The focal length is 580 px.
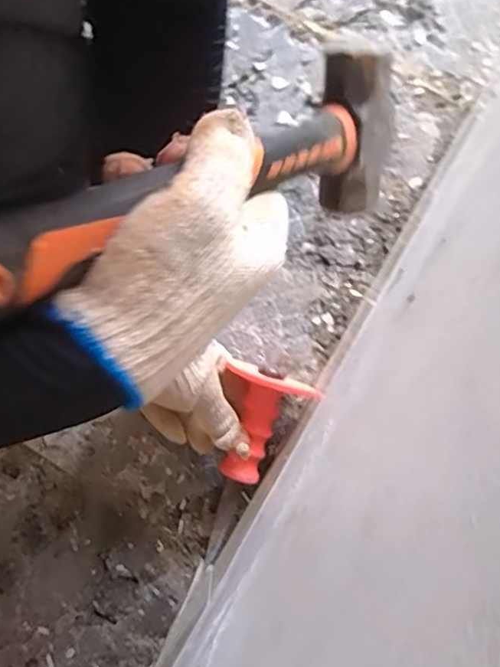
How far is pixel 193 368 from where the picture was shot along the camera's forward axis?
17.42 inches

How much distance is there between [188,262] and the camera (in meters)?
0.228

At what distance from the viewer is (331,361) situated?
21.85 inches

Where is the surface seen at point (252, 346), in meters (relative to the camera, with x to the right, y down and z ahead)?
(0.002, 0.012, 0.551)

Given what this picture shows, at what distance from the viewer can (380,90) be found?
0.345 m

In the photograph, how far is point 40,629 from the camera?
505mm

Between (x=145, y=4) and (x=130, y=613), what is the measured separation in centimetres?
48.0

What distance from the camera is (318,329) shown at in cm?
55.8

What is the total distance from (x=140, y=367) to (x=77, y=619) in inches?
14.98

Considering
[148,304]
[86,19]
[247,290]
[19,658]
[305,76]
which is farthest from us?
[305,76]

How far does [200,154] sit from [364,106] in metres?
0.142

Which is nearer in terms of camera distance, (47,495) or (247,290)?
(247,290)

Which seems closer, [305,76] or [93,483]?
[93,483]

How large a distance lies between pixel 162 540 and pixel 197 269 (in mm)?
362

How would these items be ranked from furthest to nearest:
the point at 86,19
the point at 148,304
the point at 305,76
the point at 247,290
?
the point at 305,76 > the point at 86,19 > the point at 247,290 > the point at 148,304

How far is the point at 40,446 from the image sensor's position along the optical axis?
526mm

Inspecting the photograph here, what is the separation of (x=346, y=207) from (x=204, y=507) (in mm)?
300

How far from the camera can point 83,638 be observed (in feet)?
1.662

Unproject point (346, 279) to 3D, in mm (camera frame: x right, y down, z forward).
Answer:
(93, -52, 566)

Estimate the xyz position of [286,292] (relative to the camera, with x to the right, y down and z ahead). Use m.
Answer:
(0.035, -0.039, 0.559)

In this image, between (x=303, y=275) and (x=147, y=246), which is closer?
(x=147, y=246)

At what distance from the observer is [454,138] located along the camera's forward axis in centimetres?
59.3

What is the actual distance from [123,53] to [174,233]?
0.729 feet
